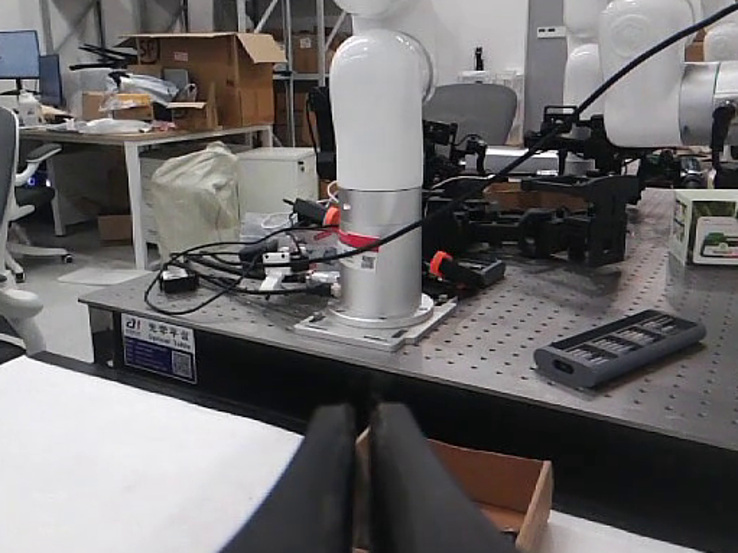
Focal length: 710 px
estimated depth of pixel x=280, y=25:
5016 mm
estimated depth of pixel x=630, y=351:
663 mm
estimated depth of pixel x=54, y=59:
4358 mm
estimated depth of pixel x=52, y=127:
3822 mm
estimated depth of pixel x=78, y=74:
4055 mm
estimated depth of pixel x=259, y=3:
4943 mm
